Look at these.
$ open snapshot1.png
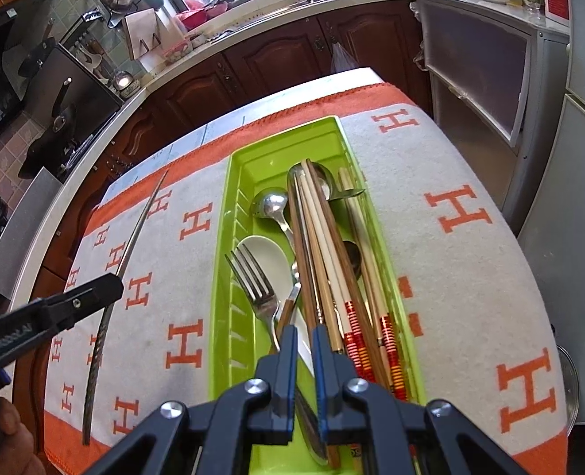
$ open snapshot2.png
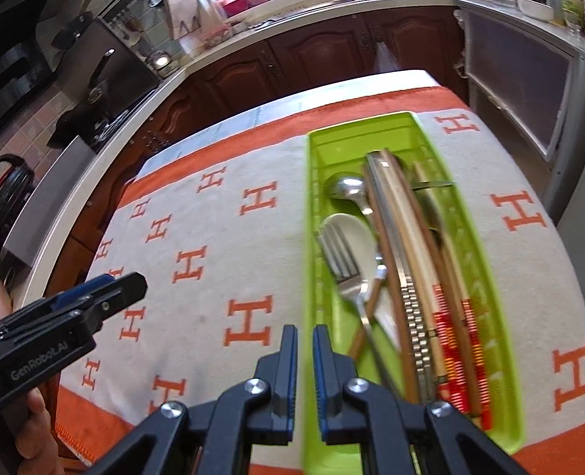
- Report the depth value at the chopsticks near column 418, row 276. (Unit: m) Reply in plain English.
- 0.172 metres, roughly.
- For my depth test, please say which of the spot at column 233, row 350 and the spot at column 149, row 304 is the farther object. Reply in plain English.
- It would be the spot at column 149, row 304.
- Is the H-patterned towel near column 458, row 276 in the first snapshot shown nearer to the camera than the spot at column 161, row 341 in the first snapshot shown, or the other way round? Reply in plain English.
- Should be the H-patterned towel near column 458, row 276 in the first snapshot shown.
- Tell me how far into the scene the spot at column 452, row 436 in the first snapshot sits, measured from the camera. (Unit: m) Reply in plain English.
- I'd estimate 0.047 metres.
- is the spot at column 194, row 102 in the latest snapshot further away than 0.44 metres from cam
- yes
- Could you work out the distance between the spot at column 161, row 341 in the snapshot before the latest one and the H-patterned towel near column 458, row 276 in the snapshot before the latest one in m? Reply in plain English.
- That's roughly 0.265 metres.
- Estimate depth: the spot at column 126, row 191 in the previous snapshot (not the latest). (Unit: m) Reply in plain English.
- 0.483 metres, roughly.
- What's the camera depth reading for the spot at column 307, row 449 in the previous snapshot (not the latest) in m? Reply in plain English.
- Around 0.133 metres.
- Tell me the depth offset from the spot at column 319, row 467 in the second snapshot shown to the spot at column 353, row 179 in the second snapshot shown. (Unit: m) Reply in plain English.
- It's 0.148 metres farther away.
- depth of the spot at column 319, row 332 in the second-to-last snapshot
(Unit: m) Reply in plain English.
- The depth is 0.108 metres.
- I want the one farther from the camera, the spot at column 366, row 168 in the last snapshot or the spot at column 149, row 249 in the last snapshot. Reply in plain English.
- It's the spot at column 149, row 249 in the last snapshot.
